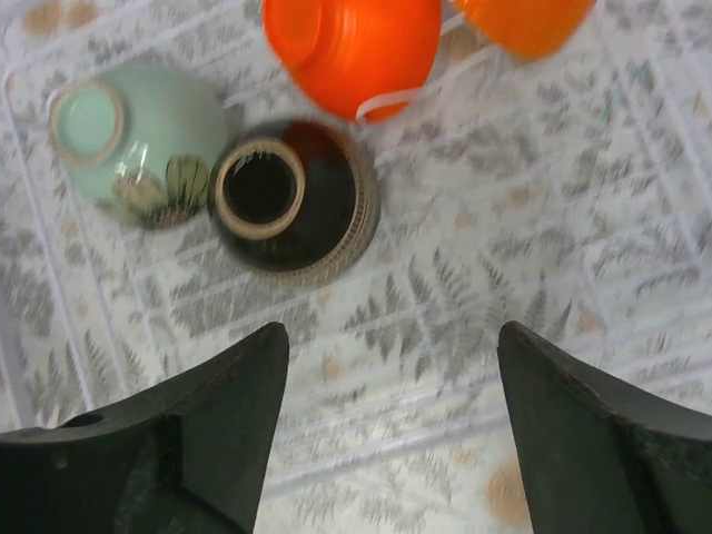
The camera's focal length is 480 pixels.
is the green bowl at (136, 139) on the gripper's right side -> Nope
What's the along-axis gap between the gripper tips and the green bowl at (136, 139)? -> 0.164 m
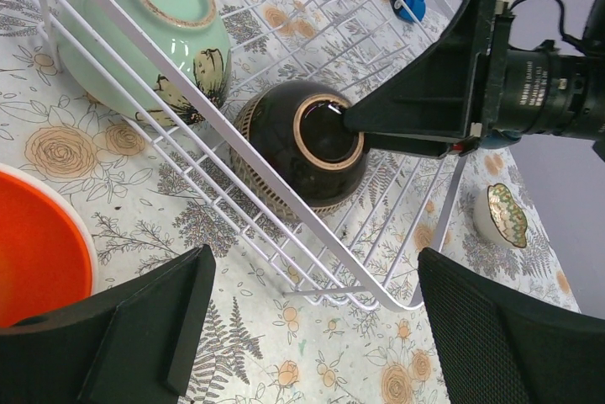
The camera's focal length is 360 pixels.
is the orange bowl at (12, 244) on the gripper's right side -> Nope
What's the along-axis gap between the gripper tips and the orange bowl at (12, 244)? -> 0.017 m
